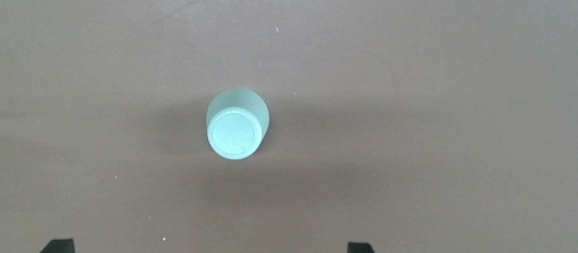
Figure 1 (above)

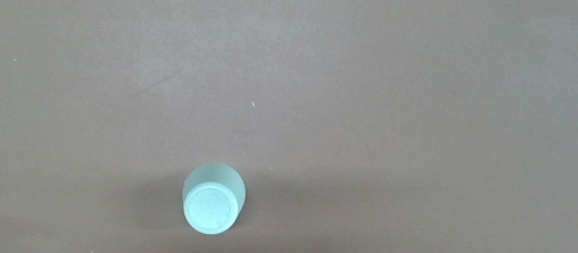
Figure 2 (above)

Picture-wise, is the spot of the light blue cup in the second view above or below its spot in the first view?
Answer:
below
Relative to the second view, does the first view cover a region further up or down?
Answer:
down
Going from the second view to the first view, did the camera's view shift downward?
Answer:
yes
